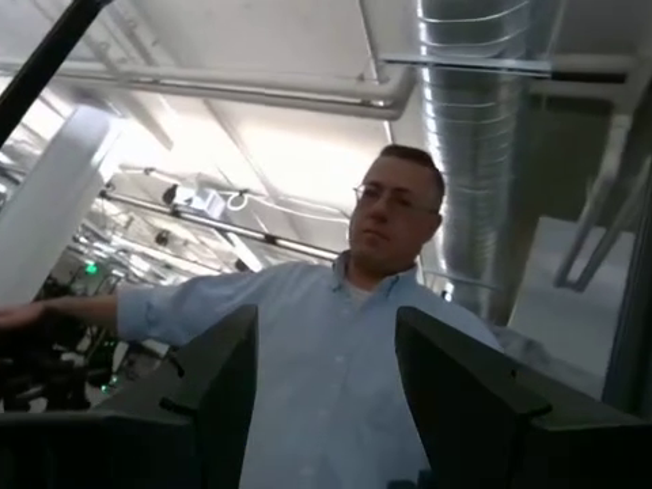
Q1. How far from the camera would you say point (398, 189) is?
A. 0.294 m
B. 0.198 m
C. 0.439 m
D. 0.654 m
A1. D

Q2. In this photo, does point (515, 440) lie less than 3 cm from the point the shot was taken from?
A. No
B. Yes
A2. A

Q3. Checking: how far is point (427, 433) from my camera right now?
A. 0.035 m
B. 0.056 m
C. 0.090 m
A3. C

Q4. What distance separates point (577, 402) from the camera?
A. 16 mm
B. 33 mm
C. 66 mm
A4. C

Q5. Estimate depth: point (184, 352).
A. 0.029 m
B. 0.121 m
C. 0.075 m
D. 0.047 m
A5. C

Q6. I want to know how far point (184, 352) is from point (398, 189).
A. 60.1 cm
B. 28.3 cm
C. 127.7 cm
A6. A

